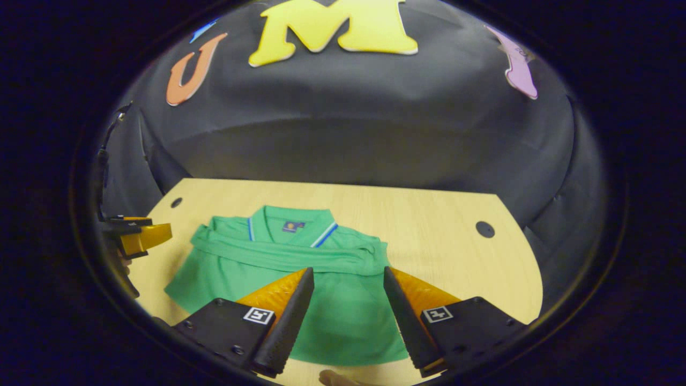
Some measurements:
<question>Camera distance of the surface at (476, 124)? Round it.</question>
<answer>26 cm</answer>
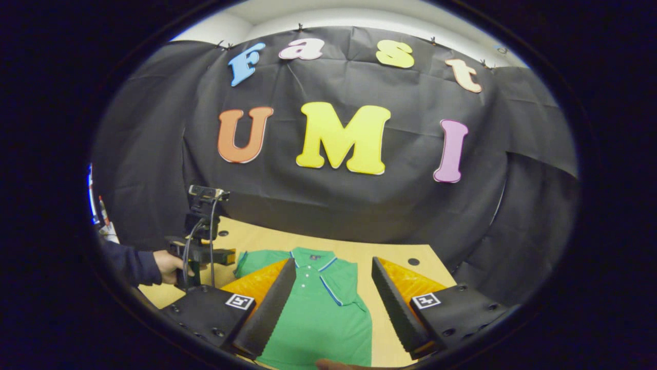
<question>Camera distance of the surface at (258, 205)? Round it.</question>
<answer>73 cm</answer>
